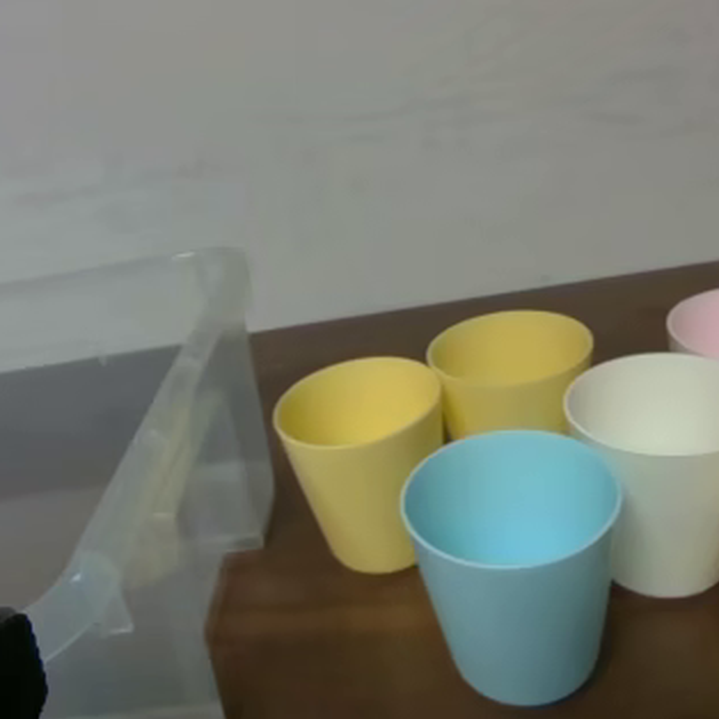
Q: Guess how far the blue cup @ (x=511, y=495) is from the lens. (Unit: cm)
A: 29.1
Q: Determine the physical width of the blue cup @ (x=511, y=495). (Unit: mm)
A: 61
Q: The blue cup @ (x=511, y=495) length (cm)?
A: 10.0
